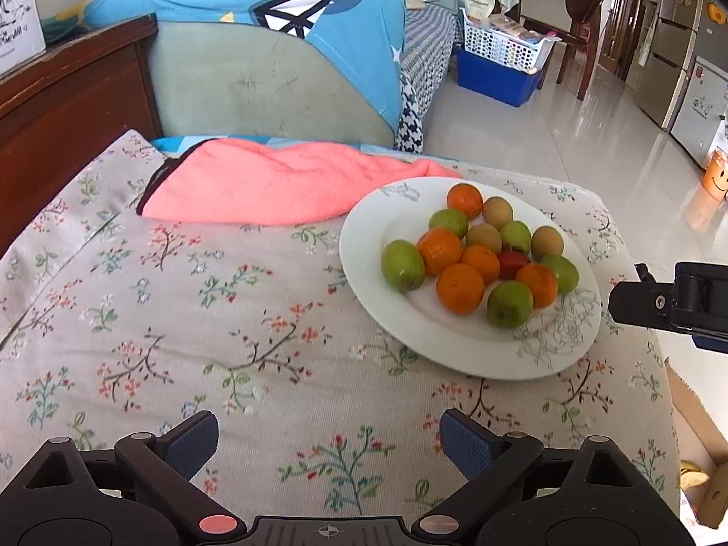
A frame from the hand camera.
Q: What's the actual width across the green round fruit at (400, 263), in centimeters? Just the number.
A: 2.8
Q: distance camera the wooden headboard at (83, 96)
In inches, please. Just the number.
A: 11.4
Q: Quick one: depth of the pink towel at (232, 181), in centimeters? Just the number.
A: 30.8
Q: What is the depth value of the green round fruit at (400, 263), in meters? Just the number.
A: 0.234
